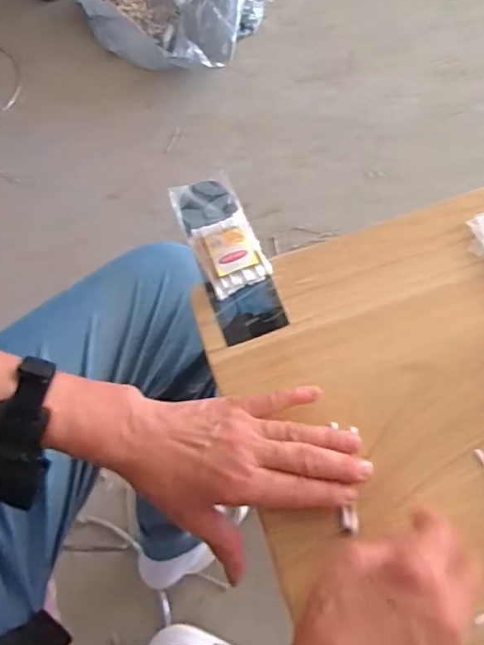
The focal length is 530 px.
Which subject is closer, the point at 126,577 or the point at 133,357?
the point at 133,357

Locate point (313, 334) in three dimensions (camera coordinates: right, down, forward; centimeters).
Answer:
(6.4, 0.6, 48.9)

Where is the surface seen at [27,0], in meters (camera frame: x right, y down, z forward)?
(-0.623, -0.927, 1.377)

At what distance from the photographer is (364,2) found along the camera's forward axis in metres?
1.36

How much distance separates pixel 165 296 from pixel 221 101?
850mm

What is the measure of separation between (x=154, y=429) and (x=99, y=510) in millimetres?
599

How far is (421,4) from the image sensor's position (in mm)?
1329

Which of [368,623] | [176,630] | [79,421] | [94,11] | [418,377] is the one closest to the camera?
[368,623]

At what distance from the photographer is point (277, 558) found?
0.43 meters

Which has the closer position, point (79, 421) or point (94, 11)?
point (79, 421)

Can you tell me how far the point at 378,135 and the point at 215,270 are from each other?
0.83 m

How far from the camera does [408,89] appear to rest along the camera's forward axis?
4.006 ft

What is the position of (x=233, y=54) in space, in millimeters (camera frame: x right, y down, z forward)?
(-21, -688, 1255)

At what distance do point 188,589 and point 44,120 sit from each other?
103.5 centimetres

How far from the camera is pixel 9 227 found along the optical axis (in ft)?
3.69

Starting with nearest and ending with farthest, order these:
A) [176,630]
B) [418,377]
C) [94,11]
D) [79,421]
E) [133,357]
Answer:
[79,421] → [418,377] → [133,357] → [176,630] → [94,11]

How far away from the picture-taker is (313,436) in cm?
43.3

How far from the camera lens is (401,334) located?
0.48m

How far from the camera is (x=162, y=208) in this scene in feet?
3.69

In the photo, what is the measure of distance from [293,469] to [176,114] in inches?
41.28

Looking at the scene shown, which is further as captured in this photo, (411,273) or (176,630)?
(176,630)

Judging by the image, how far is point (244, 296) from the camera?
501 mm

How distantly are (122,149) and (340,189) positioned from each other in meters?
0.51
